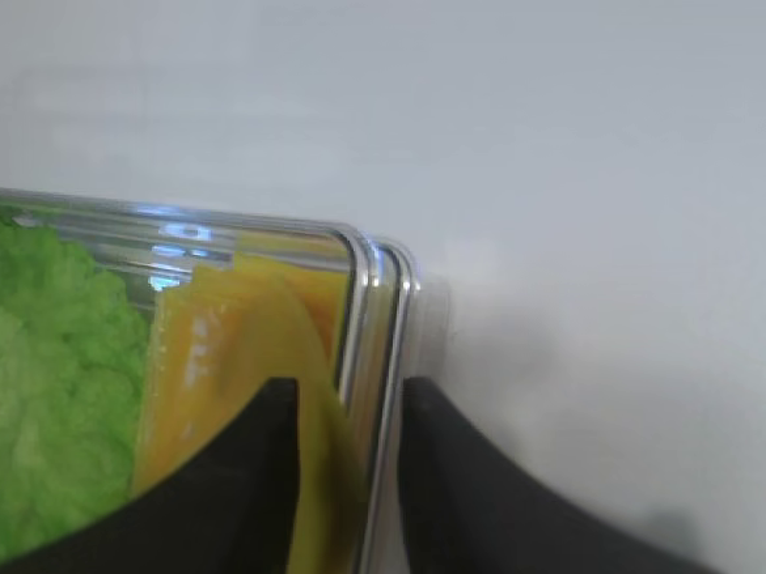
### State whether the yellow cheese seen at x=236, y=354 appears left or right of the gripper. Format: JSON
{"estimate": "left"}

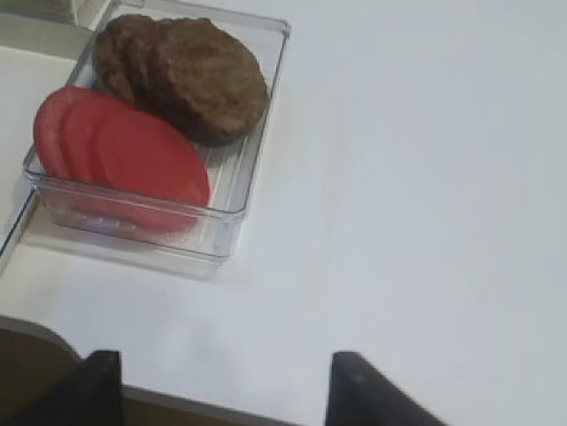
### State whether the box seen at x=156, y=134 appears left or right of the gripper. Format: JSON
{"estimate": "left"}

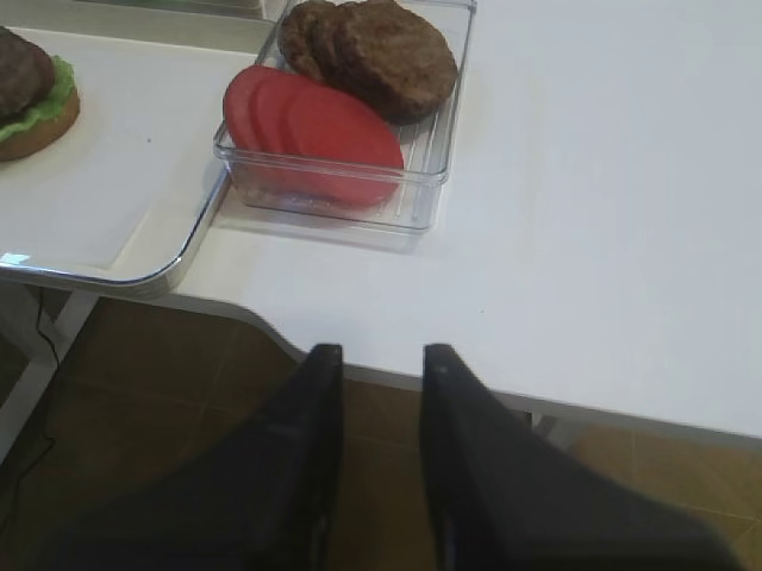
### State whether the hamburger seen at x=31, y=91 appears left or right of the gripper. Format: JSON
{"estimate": "left"}

